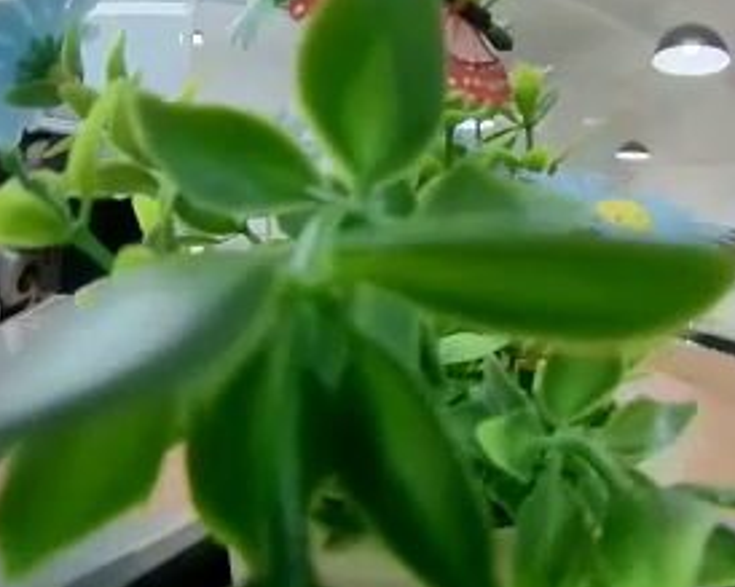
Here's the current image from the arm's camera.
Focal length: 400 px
How much greater is the camera distance to point <730, 6> than to point <714, 448>? Answer: 238.4 centimeters
How far into the scene is point <714, 427>, counting from the camera? Answer: 31.9 centimeters
Report the depth value at point <688, 52>. Answer: 183.1 centimeters
Point <714, 448> and point <730, 6>: distance? Answer: 518.1 centimeters
Taking depth into account, what's the distance between point <688, 52> and point <714, 427>? Answer: 275.4 centimeters
